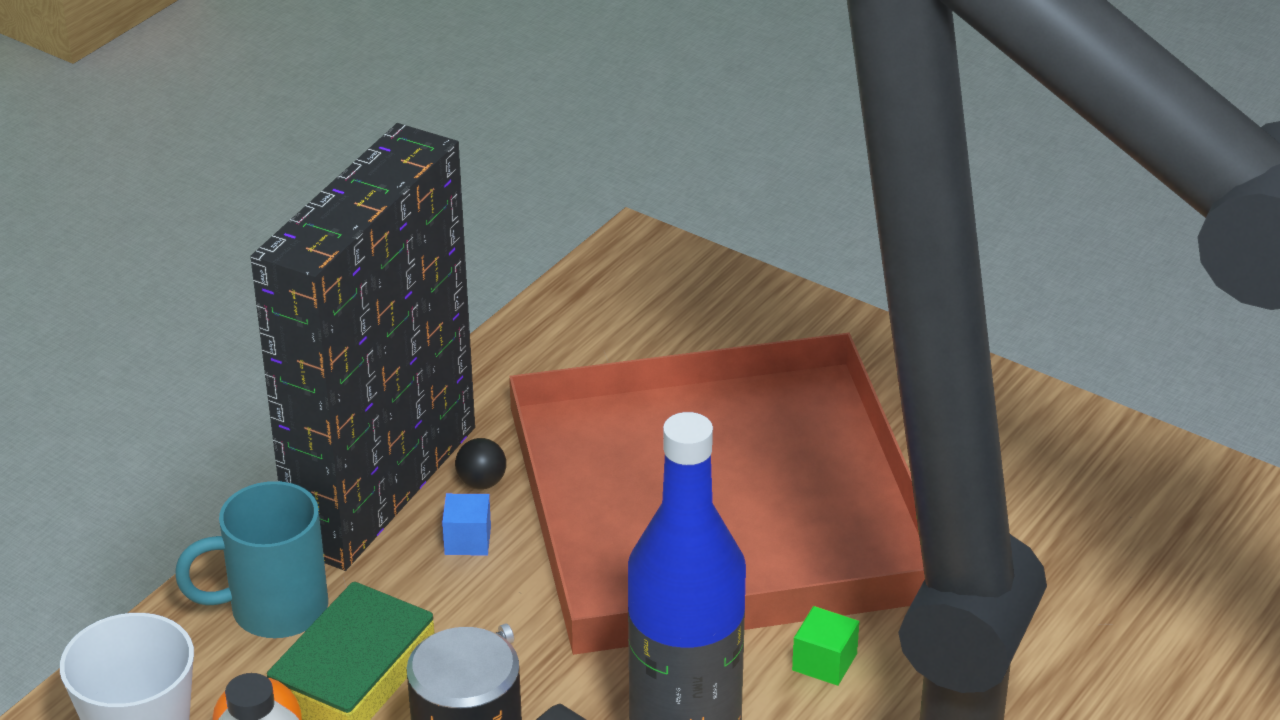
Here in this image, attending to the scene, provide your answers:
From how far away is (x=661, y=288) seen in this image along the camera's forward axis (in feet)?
7.138

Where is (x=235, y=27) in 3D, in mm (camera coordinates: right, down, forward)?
(-671, -551, 4214)

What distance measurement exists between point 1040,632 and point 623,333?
46.9 centimetres

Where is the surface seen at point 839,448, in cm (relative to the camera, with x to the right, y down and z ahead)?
(15.7, 7.0, 200.4)

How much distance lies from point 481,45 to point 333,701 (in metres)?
2.531

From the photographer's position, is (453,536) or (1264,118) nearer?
(453,536)

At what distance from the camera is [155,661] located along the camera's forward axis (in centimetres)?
176.0

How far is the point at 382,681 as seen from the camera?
1776 millimetres

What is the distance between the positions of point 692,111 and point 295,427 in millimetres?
2244

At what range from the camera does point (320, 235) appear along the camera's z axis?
176.6 centimetres

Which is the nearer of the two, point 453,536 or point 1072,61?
point 1072,61

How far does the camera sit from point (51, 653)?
3066 mm

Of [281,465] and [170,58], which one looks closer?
[281,465]

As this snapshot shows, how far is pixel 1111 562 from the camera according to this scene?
1.903 m

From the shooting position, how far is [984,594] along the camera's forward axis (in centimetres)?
154.2

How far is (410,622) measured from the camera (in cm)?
180.9

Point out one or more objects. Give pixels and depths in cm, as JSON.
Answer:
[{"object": "box", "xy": [369, 336], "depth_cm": 182.4}, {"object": "block", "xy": [466, 524], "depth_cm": 189.4}]

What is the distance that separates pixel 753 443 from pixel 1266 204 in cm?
76.5
